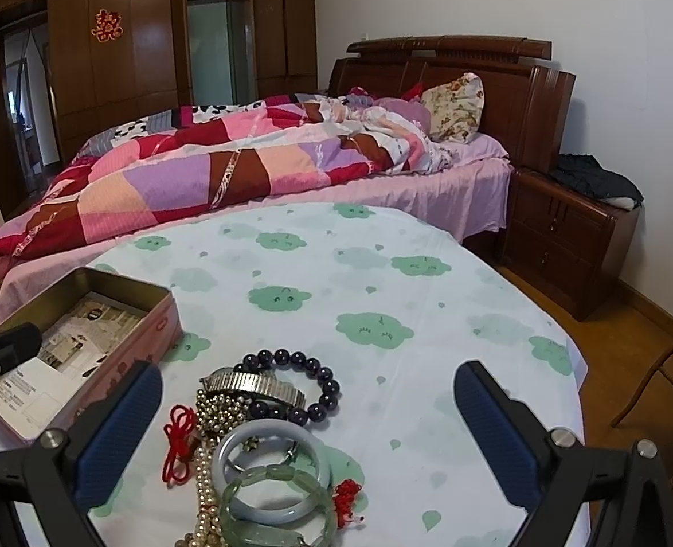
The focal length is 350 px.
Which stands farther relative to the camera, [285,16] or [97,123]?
[285,16]

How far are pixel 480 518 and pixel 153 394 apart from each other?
0.19 m

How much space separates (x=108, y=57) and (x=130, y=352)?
3.30m

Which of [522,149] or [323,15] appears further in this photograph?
[323,15]

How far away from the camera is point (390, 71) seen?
2.04 m

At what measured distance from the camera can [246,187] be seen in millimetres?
957

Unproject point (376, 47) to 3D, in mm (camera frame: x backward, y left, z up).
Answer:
(-2144, -322, 1611)

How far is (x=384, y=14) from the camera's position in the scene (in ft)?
6.87

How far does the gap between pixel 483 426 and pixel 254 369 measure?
0.704 ft

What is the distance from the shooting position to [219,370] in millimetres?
267

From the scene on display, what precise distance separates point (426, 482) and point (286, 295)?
9.29 inches

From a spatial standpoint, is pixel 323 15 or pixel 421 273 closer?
pixel 421 273

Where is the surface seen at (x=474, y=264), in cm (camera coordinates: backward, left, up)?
(-40.2, -16.8, 1.1)

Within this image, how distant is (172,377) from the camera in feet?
0.87

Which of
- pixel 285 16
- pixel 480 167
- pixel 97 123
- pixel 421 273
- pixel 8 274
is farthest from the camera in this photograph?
pixel 285 16

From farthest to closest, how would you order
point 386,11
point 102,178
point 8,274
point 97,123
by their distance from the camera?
point 97,123
point 386,11
point 102,178
point 8,274

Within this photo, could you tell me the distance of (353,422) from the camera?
23.6 cm

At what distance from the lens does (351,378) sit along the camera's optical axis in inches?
10.73

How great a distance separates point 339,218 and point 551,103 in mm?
1308

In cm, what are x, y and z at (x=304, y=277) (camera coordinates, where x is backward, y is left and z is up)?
(-39.2, 3.5, -0.4)

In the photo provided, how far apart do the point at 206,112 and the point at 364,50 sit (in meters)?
1.30

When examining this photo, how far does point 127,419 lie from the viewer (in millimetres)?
75

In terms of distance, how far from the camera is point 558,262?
47.62 inches
